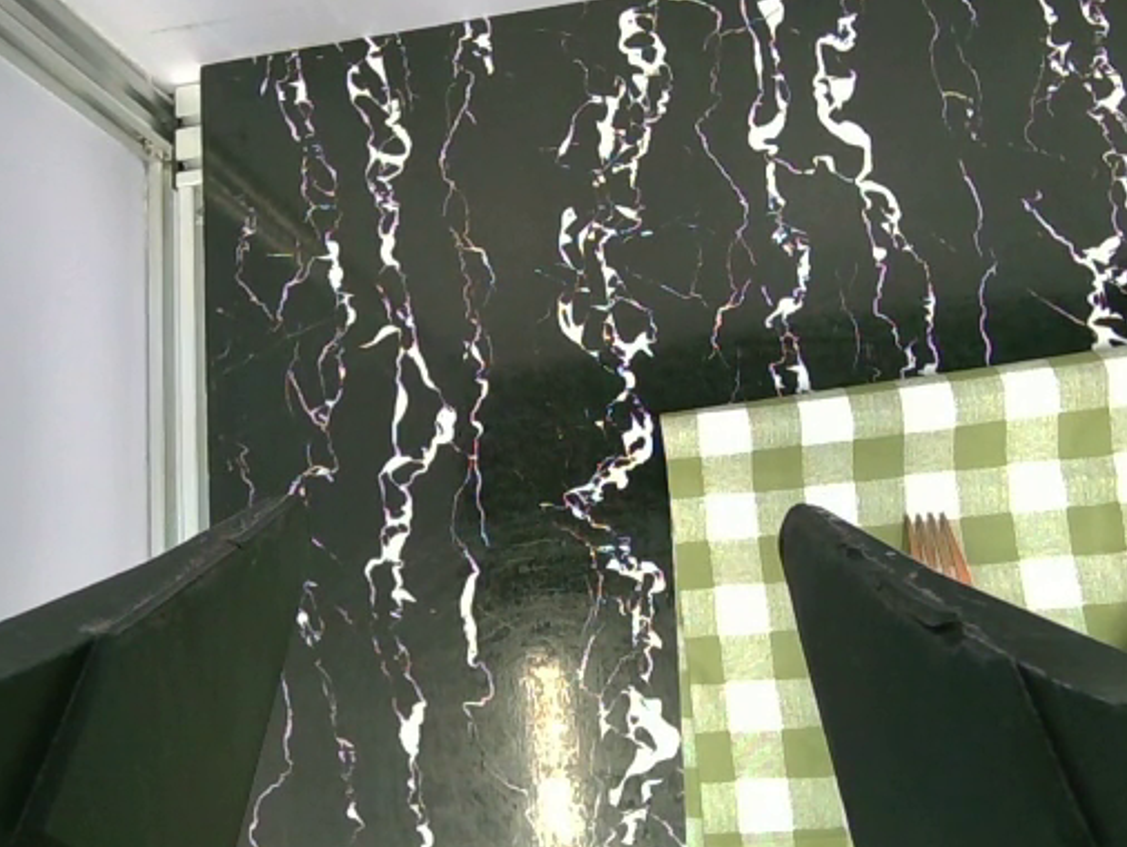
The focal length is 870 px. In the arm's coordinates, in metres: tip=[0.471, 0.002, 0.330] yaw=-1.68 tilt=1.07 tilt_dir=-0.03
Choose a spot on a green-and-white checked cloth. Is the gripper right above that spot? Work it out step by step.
Green-and-white checked cloth: pixel (1099, 475)
Going straight down, the gripper lands at: (627, 565)
Gap right in the picture ≈ 0.234 m
Gap up in the picture ≈ 0.045 m
Picture right, in the arm's axes = (cos(yaw), sin(yaw)) = (cos(-1.68), sin(-1.68)) = (-0.109, -0.994)
Picture up, in the arm's axes = (-sin(yaw), cos(yaw)) = (0.994, -0.109)
Move = gap right * picture right + gap up * picture up = 0.234 * (-0.109, -0.994) + 0.045 * (0.994, -0.109) = (0.019, -0.238) m
Target = tip + move = (0.471, 0.002) + (0.019, -0.238) = (0.490, -0.236) m
Distance to move = sqrt(0.019^2 + (-0.238)^2) = 0.239 m
Lined up (within 0.02 m)? 0.239 >= 0.02, so no
